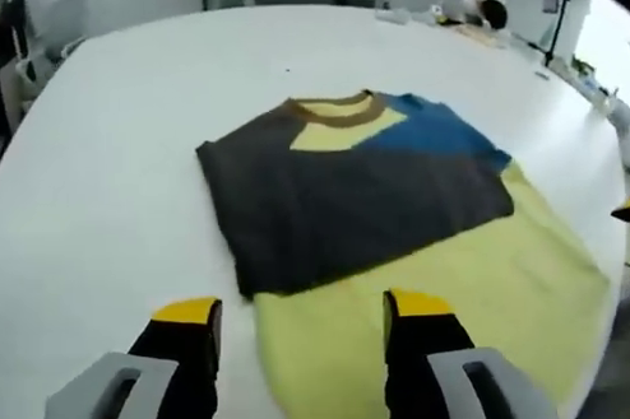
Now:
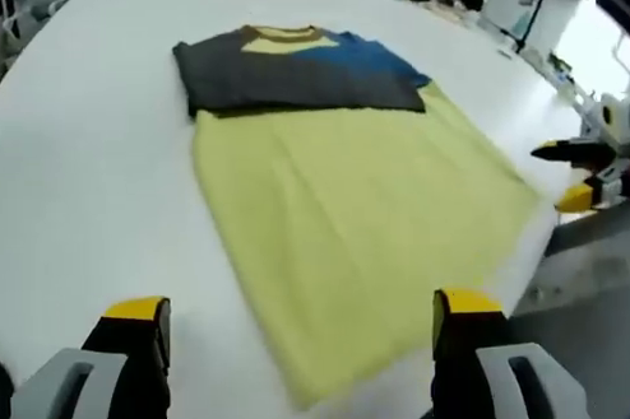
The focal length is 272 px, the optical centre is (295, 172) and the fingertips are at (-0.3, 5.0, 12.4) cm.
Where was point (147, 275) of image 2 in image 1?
out of view
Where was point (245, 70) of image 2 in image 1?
[306, 191]
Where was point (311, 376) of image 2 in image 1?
out of view
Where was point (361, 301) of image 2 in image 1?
out of view
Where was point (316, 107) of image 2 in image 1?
[406, 251]
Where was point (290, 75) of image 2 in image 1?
[364, 194]
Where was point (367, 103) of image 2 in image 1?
[460, 225]
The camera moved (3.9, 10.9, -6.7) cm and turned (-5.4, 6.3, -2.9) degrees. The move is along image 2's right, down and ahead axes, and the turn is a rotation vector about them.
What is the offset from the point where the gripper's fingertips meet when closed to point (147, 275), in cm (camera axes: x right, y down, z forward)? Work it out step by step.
Match in image 1: out of view, so can't triangulate
Estimated depth ≈ 13.6 cm
Right of the camera ≈ -8.8 cm
Down from the camera ≈ 6.2 cm
From the fingertips = (right, down, depth) - fingertips = (-8.8, 6.2, 13.6) - (-0.3, 5.0, 12.4) = (-8.5, 1.2, 1.2) cm
Between the fingers? no
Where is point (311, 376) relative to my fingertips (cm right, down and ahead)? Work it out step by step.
Match in image 1: out of view, so can't triangulate
Estimated depth ≈ 11.7 cm
Right of the camera ≈ 0.9 cm
Down from the camera ≈ 11.1 cm
From the fingertips = (right, down, depth) - fingertips = (0.9, 11.1, 11.7) - (-0.3, 5.0, 12.4) = (1.2, 6.1, -0.7) cm
Between the fingers? no
